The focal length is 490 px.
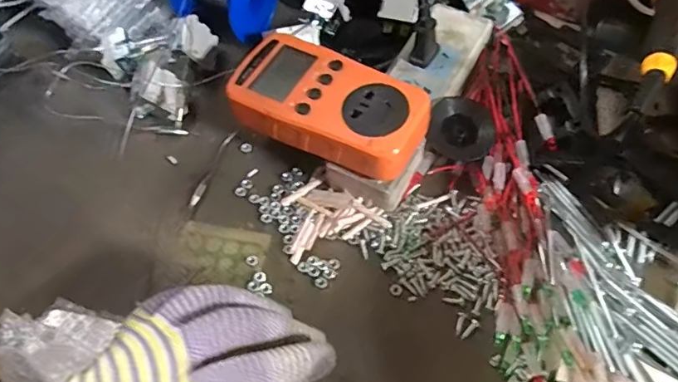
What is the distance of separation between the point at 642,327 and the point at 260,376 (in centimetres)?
22.9

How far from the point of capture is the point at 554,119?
345mm

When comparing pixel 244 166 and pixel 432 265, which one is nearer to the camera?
pixel 432 265

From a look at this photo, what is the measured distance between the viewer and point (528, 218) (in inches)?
12.67

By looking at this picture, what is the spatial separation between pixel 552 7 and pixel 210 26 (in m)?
0.299

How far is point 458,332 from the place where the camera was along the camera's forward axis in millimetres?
299

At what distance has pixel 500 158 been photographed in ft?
1.113

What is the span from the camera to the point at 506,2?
15.24 inches

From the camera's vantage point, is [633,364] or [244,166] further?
[244,166]

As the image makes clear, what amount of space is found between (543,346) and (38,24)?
19.37 inches

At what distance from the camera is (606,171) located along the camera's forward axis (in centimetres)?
34.2

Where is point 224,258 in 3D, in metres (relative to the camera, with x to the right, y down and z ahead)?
(-0.077, 0.046, 0.335)

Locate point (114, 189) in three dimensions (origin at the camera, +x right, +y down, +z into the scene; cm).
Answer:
(-15.9, -0.1, 35.6)

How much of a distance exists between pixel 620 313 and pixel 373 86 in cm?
20.9

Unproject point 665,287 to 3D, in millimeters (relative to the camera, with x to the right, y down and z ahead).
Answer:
(211, 62, 305)

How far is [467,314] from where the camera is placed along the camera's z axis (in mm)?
304

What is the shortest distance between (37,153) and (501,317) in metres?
0.354

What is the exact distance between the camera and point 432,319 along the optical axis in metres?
0.304

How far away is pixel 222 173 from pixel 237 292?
13.0 centimetres

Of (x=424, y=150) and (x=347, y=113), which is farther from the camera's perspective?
(x=424, y=150)

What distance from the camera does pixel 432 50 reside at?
0.369 metres
